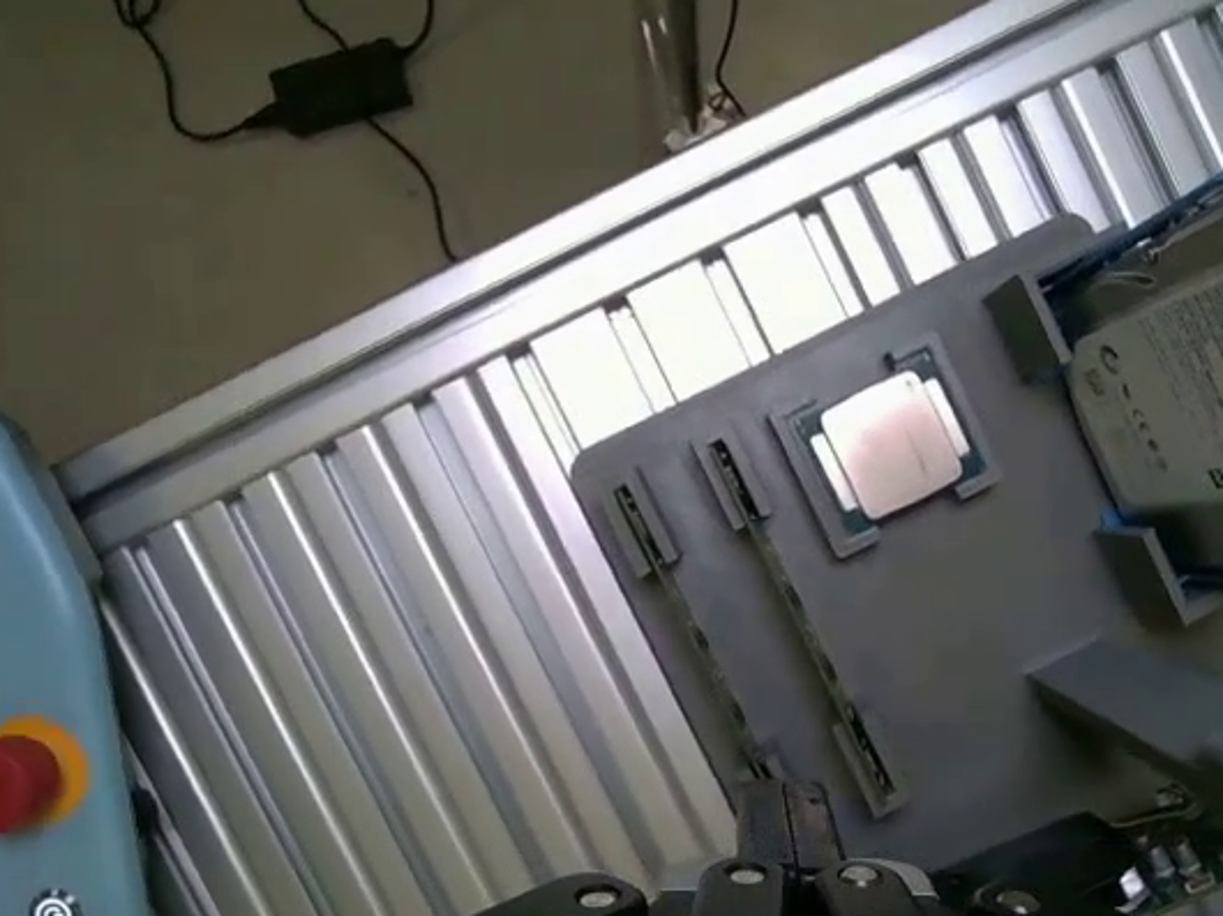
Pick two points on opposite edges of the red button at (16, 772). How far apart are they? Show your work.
Real size ≈ 2.9 cm
Edges: (16, 737), (16, 829)
Size in the image = 829 - 737 = 92 px
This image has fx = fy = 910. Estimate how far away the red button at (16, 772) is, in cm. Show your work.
Depth = focal length × real size / size in the image = 910 × 2.9 / 92 = 28.7 cm
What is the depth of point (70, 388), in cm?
119.5
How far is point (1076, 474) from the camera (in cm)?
32.7
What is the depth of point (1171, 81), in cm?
33.1
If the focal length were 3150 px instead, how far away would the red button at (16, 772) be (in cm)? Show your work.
Depth = focal length × real size / size in the image = 3150 × 2.9 / 92 = 99.3 cm
